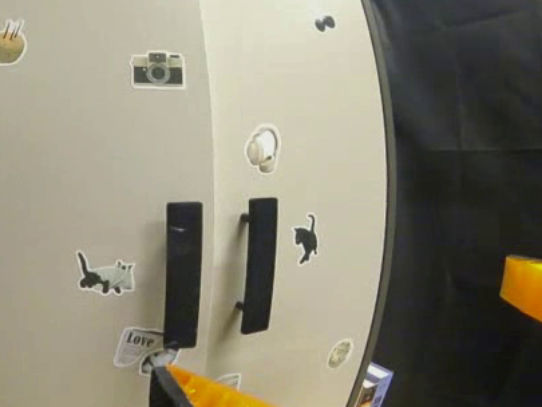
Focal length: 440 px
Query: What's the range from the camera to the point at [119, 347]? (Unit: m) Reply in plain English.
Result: The z-distance from the camera to the point at [119, 347] is 0.370 m.
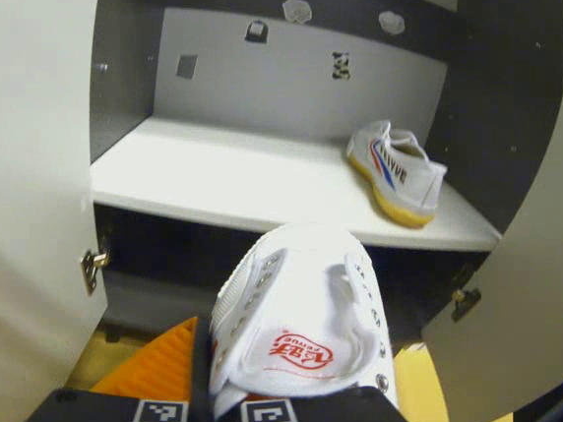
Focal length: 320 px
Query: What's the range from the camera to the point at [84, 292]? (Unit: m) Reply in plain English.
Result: The z-distance from the camera to the point at [84, 292] is 0.292 m.
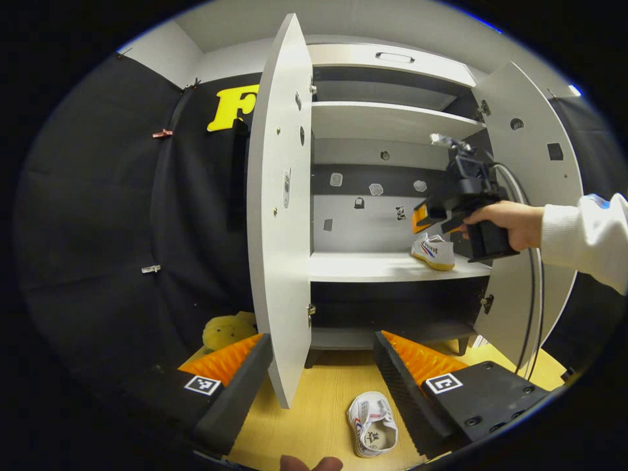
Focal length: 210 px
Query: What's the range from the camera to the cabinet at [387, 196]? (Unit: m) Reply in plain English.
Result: The z-distance from the camera to the cabinet at [387, 196] is 0.669 m.
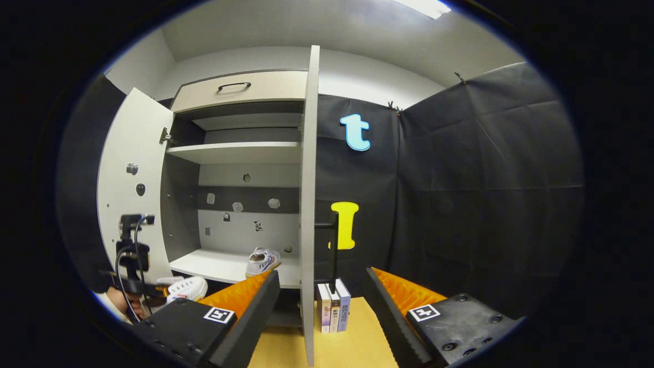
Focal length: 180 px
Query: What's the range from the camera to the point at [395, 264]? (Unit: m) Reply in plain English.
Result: The z-distance from the camera to the point at [395, 264] is 1.060 m.
